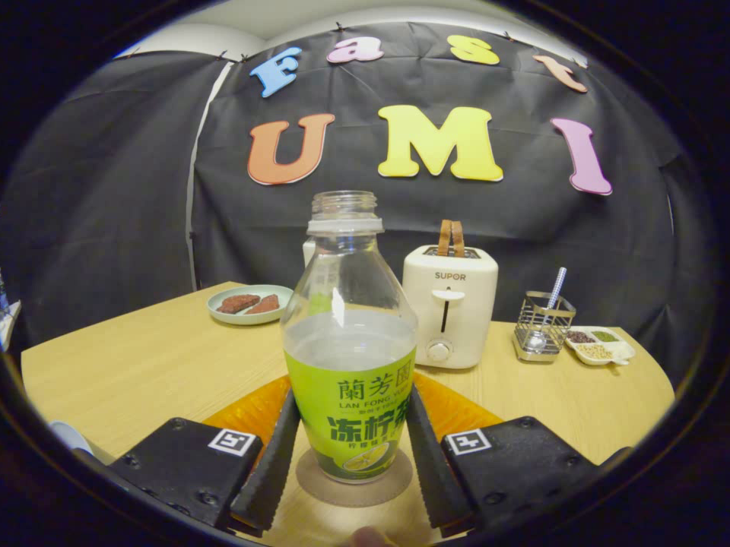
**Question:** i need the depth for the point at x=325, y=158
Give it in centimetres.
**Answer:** about 63.6 centimetres

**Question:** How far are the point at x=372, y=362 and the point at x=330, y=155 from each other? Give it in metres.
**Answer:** about 0.703 metres

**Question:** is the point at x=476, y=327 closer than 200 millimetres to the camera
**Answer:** no

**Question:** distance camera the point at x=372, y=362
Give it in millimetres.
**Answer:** about 89 millimetres

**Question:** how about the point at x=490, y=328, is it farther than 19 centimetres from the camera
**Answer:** yes

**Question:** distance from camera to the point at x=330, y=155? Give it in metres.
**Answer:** about 0.631 metres

